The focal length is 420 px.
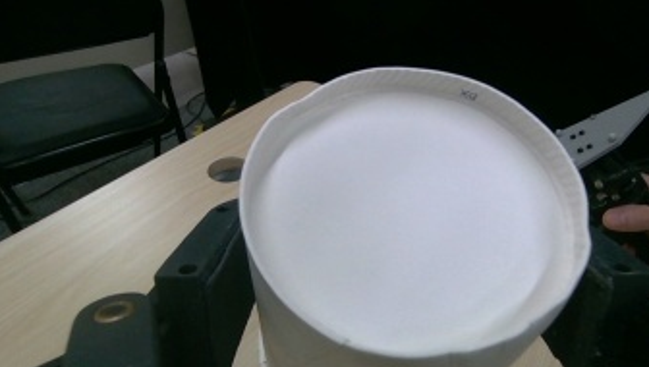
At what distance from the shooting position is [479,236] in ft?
0.235

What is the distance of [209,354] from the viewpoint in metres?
0.071

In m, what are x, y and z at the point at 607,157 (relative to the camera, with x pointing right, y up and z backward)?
(0.225, 0.021, -0.322)

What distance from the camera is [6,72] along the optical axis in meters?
1.250

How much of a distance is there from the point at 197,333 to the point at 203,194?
0.407m

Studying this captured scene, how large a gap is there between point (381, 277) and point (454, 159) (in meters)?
0.029

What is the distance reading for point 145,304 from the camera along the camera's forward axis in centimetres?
6.7

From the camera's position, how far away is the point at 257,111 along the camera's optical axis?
0.602m

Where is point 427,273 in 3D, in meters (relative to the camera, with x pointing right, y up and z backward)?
(0.017, -0.015, -0.068)

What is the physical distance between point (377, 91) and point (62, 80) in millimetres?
1257

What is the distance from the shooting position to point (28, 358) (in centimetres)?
31.4

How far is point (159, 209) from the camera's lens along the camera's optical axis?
1.445 feet

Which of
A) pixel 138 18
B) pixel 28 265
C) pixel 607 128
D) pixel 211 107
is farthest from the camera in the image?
pixel 211 107

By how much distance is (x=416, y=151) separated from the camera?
0.270ft

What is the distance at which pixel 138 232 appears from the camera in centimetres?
41.4

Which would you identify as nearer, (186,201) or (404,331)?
(404,331)

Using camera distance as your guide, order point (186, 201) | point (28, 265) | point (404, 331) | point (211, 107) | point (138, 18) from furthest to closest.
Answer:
point (211, 107)
point (138, 18)
point (186, 201)
point (28, 265)
point (404, 331)

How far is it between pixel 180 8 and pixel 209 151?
1.395 meters

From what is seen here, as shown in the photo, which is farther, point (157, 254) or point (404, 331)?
point (157, 254)

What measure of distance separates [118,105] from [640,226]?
1063mm

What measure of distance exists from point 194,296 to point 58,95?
1.191 m

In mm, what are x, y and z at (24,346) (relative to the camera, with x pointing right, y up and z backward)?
(-227, -124, -321)
